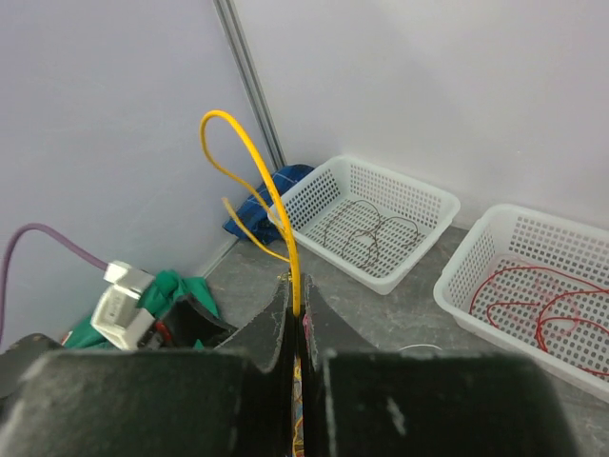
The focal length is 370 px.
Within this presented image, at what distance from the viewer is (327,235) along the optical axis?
887mm

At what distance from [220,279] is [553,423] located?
0.89 m

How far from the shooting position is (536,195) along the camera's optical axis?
686mm

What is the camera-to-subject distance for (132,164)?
75.9 centimetres

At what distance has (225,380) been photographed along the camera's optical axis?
0.03 m

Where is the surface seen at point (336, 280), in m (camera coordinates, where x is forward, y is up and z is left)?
(0.798, -0.109, -0.072)

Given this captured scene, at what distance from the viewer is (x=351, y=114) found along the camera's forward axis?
822 mm

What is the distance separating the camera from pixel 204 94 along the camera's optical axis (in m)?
0.84

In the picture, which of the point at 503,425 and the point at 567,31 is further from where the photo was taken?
the point at 567,31

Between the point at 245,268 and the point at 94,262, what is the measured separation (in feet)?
1.05

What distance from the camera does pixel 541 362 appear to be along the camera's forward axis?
0.50m

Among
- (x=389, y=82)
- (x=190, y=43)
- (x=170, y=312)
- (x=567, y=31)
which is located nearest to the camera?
(x=170, y=312)

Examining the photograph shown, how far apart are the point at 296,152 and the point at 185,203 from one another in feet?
1.10

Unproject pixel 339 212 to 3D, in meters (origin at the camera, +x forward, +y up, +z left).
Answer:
(0.929, 0.041, -0.091)

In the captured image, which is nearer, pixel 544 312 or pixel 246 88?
pixel 544 312

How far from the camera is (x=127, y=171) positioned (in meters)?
0.75

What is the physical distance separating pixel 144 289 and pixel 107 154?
48.7cm
